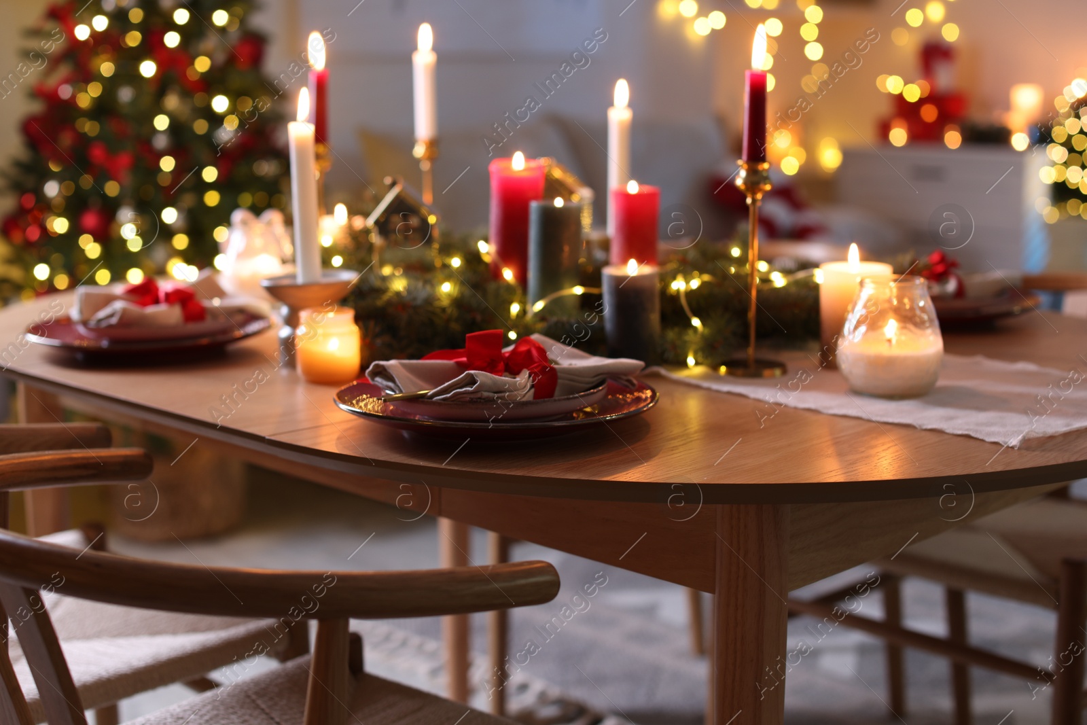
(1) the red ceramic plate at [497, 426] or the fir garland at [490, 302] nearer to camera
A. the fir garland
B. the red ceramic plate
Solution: B
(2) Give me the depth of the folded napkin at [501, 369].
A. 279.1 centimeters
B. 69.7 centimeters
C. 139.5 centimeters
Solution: C
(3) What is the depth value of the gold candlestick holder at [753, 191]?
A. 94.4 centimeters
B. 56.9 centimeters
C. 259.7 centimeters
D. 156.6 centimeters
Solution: D
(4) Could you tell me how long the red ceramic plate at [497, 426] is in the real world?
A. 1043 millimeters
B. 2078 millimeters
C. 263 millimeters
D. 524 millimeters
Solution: C
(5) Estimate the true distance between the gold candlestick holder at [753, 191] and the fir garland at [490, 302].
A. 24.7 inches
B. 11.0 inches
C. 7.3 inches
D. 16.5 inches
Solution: B
